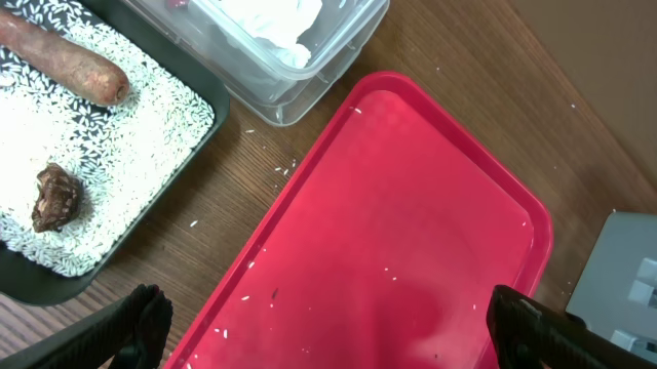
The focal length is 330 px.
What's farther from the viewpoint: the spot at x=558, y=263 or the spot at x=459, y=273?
spot at x=558, y=263

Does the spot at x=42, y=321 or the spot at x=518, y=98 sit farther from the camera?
spot at x=518, y=98

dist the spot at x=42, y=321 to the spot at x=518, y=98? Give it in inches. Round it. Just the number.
20

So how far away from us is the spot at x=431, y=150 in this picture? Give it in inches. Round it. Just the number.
14

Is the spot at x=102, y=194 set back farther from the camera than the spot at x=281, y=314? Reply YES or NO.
NO

